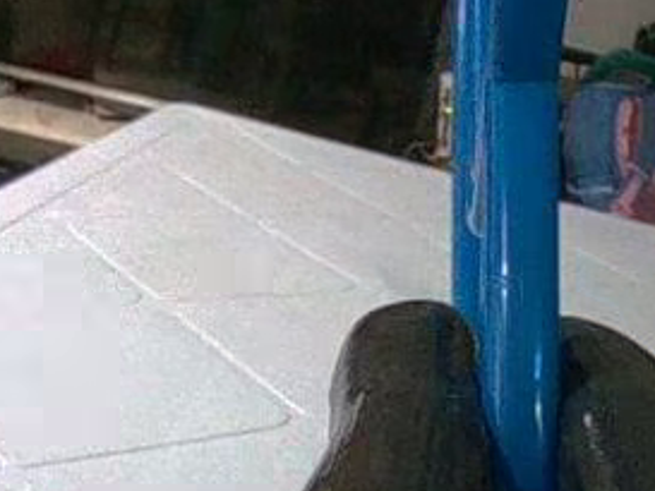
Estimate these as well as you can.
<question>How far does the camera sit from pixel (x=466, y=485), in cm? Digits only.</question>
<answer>6.6</answer>
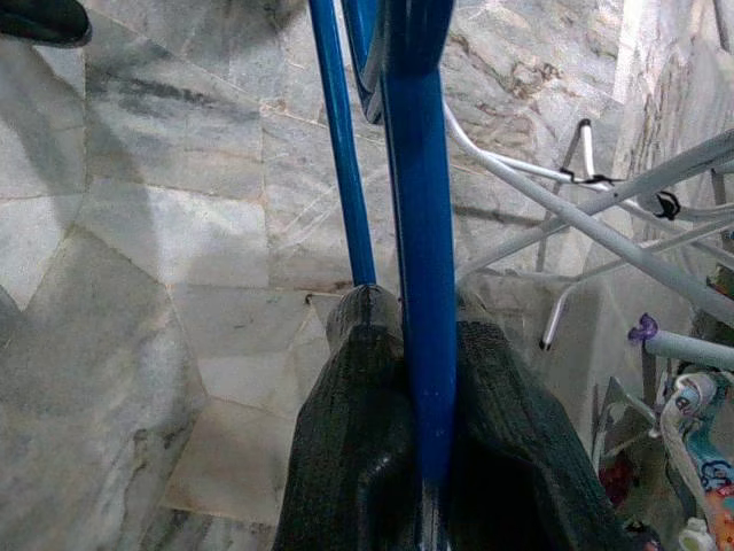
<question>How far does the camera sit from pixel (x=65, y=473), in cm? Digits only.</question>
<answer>73.0</answer>
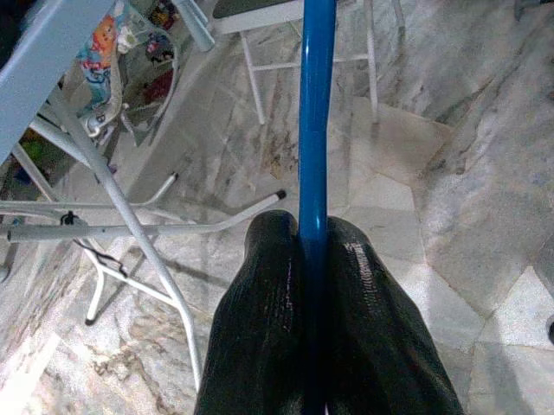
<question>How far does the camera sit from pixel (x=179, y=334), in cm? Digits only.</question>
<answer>97.5</answer>
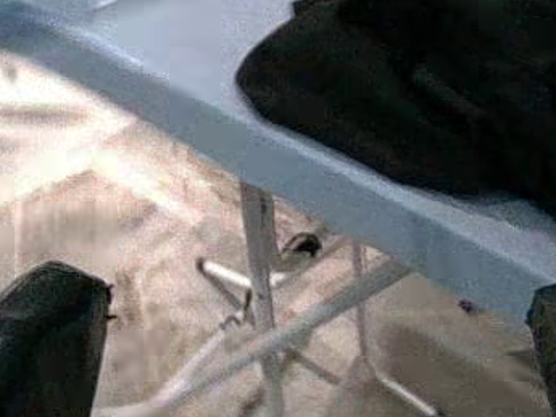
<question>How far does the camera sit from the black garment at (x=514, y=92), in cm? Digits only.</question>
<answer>41.2</answer>
